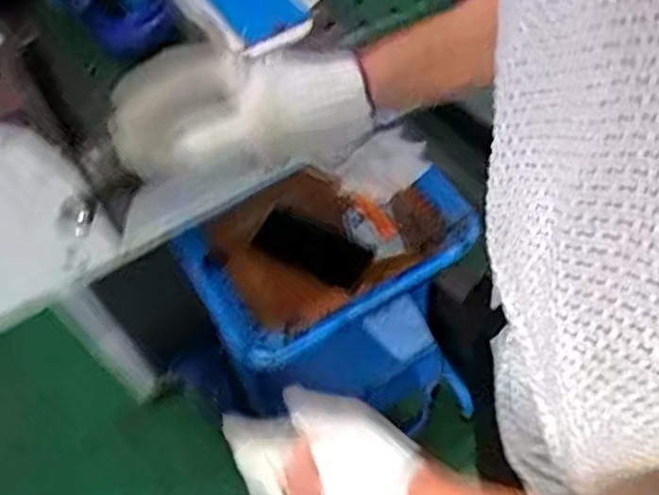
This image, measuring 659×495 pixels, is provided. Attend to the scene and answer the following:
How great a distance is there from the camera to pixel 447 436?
133.4 cm

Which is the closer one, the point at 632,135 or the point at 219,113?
the point at 632,135

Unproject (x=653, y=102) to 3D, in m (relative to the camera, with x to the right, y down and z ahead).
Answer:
(0.123, -0.055, 0.258)

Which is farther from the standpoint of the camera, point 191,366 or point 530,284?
point 191,366

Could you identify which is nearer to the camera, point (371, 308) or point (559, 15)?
point (559, 15)

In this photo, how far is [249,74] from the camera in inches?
17.80

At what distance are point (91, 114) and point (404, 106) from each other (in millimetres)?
334

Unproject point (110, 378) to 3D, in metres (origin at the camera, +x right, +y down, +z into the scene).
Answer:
(-0.429, 0.257, 1.331)

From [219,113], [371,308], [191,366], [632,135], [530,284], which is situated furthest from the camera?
[191,366]

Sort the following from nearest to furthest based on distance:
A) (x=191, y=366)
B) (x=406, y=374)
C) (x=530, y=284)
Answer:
1. (x=530, y=284)
2. (x=406, y=374)
3. (x=191, y=366)

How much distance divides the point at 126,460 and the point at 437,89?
1246 millimetres

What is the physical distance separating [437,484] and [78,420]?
107.1 centimetres

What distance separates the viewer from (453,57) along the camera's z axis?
0.496 metres

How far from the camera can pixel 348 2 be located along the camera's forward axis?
65.2 cm

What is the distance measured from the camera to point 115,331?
4.127ft

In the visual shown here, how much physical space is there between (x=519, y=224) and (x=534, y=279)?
31 millimetres

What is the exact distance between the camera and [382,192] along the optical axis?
937mm

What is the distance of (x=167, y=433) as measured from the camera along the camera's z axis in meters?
1.536

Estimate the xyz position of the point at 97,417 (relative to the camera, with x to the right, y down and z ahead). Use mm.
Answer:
(-463, 338, 1353)

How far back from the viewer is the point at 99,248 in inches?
25.44

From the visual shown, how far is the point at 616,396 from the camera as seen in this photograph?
30.6cm

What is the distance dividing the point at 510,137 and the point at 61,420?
1.177 metres

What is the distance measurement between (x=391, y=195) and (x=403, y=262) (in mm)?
99
